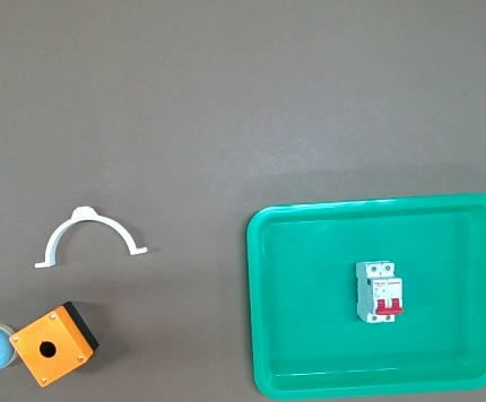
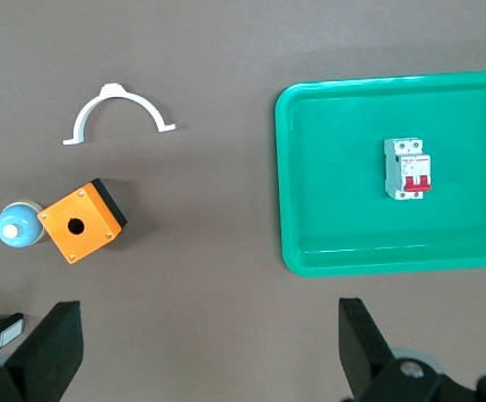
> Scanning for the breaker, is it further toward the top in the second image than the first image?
yes
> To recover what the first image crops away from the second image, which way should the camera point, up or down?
down
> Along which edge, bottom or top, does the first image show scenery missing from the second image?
top
